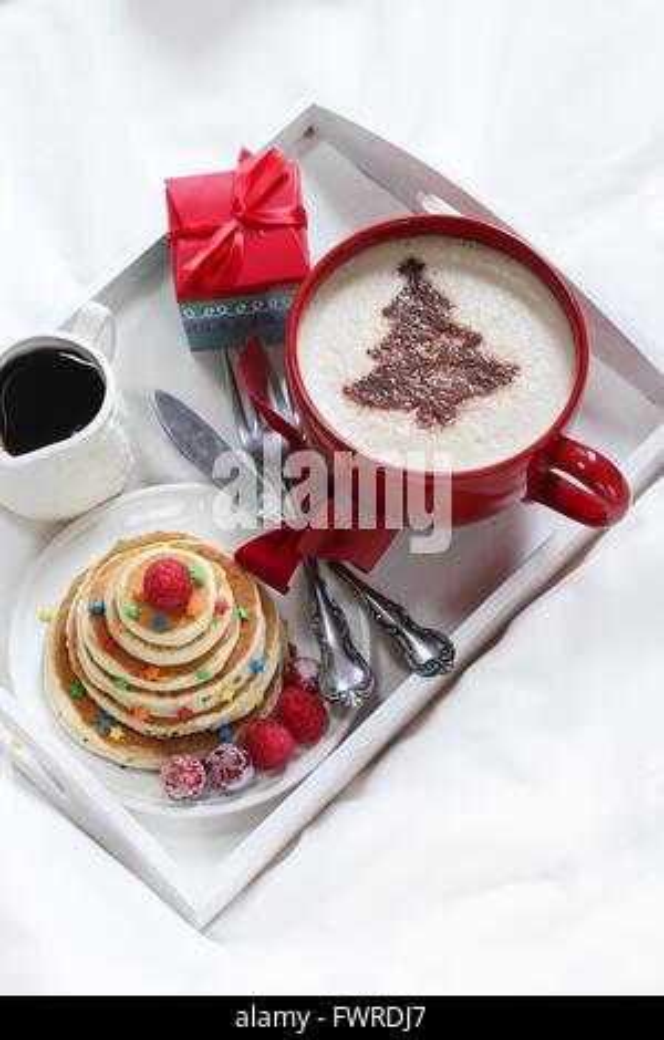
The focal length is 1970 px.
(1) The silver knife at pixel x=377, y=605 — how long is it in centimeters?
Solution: 19
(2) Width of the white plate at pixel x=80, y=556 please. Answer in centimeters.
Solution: 16
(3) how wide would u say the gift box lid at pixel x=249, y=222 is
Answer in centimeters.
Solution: 6
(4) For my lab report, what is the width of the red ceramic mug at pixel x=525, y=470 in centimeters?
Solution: 11
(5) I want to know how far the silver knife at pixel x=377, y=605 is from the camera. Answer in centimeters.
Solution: 93
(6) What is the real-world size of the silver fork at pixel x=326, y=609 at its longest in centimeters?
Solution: 18
